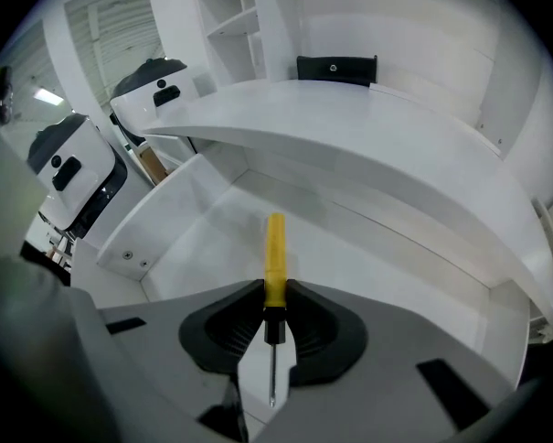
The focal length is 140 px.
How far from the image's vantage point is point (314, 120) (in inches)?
3.13

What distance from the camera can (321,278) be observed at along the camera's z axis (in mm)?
138

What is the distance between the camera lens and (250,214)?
194 millimetres

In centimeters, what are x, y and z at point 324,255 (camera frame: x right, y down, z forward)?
(5.5, 3.9, 15.1)

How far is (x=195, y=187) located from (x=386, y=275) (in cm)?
27.0

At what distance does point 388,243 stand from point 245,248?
0.179 meters

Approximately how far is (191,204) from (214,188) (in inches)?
1.75

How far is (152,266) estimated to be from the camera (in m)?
0.165

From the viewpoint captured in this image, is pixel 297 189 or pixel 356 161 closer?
pixel 356 161

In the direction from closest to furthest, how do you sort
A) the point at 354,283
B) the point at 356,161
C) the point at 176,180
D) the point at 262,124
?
the point at 356,161 < the point at 262,124 < the point at 354,283 < the point at 176,180

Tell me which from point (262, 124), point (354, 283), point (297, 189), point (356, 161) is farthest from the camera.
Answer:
point (297, 189)

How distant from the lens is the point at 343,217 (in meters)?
0.172

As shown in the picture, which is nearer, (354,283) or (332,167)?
(332,167)

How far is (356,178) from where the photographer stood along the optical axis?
65 millimetres

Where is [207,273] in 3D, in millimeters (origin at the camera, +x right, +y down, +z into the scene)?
(-84, 64, 156)

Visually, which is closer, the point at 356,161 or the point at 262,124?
the point at 356,161

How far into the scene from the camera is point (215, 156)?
18.2cm

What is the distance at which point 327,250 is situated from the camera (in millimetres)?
153

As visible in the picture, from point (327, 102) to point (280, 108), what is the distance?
2.03 inches

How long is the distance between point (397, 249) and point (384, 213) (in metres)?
0.048

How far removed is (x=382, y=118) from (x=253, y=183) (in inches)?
7.71

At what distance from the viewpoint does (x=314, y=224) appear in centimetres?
17.2

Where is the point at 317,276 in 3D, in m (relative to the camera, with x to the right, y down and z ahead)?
(0.044, 0.060, 0.140)
